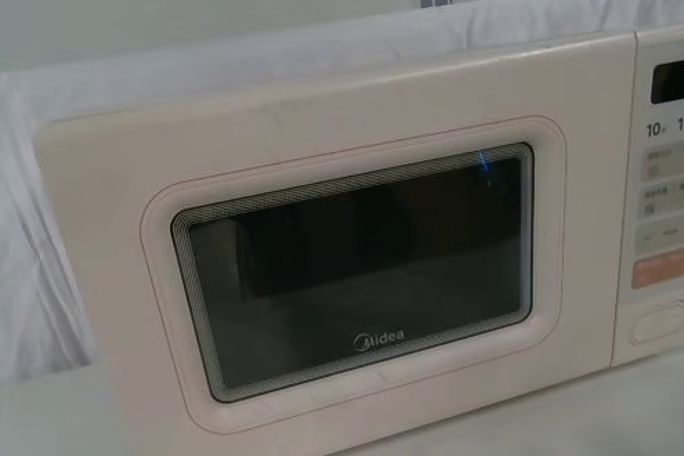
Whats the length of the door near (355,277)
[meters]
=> Looks like 0.223 m.
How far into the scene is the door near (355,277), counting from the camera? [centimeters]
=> It's about 33.5 cm away.
